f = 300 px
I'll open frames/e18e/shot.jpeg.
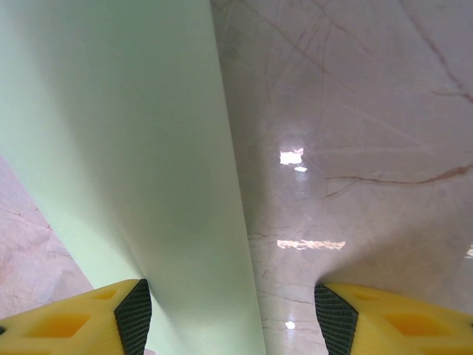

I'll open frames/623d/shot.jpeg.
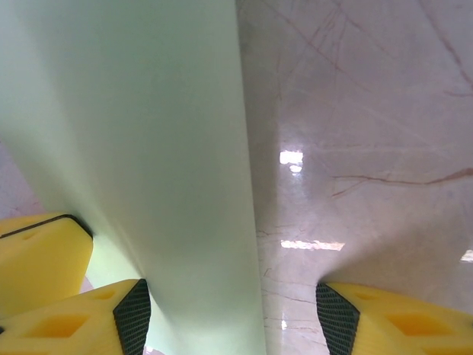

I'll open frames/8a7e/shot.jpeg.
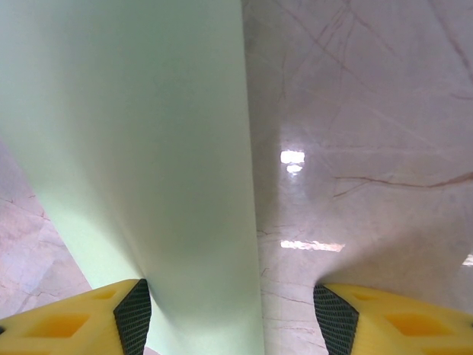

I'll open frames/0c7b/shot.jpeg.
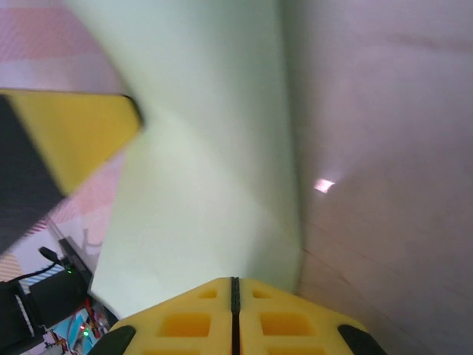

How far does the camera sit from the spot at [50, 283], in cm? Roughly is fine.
38 cm
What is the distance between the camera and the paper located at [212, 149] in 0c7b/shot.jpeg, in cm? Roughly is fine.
9 cm
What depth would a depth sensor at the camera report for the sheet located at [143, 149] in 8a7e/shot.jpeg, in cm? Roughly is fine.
8 cm
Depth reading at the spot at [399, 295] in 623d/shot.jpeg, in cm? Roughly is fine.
8 cm
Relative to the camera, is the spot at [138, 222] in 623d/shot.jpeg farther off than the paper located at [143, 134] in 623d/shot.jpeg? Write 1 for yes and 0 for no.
1
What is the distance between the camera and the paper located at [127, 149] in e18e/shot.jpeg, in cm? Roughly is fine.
8 cm
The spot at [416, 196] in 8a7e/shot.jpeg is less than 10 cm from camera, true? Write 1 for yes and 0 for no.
1
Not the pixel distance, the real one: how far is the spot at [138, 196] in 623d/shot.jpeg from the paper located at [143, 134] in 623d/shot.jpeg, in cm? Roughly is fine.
2 cm
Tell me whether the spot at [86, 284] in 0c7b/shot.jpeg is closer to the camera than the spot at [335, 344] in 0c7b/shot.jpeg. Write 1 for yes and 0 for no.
0
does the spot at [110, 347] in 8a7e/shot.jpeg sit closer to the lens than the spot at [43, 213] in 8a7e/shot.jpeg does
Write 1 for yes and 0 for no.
1
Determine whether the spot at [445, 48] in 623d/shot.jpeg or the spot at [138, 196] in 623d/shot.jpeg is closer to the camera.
the spot at [445, 48] in 623d/shot.jpeg
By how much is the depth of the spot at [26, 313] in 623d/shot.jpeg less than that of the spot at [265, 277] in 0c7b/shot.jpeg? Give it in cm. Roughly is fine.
3 cm
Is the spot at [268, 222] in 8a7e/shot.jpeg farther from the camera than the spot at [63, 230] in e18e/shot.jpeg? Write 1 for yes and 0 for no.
0
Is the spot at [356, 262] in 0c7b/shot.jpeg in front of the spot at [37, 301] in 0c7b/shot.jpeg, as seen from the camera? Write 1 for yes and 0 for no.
1
